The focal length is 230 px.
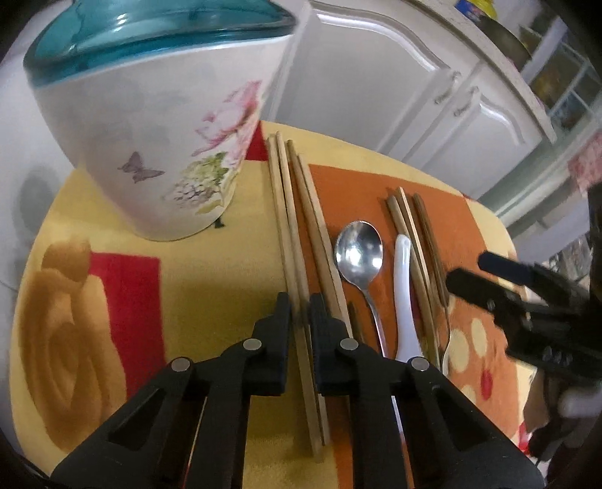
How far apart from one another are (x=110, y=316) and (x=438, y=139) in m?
0.707

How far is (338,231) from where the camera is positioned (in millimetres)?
164

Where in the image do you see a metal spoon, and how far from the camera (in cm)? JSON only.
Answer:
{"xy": [359, 256], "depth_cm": 14.0}

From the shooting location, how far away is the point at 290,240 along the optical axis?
0.149 m

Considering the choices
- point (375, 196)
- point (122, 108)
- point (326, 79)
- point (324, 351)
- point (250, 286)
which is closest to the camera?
point (122, 108)

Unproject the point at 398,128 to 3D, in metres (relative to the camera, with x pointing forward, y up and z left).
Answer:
(0.480, 0.291, -0.247)

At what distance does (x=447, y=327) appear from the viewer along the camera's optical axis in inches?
6.01

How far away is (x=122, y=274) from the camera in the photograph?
0.108 metres

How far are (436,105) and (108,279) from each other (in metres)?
0.637

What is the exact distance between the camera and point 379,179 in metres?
0.205

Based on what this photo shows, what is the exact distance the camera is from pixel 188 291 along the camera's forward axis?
0.118 metres

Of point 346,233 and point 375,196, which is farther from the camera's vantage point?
point 375,196

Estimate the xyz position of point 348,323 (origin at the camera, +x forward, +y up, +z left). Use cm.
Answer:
(12.9, -4.5, -3.0)

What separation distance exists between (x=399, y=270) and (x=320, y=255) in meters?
0.060

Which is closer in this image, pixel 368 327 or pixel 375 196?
pixel 368 327

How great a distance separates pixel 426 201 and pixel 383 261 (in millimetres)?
108

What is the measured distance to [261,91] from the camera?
0.074m

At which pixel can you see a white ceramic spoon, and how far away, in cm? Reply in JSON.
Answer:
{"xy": [405, 285], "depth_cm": 15.1}

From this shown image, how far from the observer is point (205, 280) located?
0.123 m
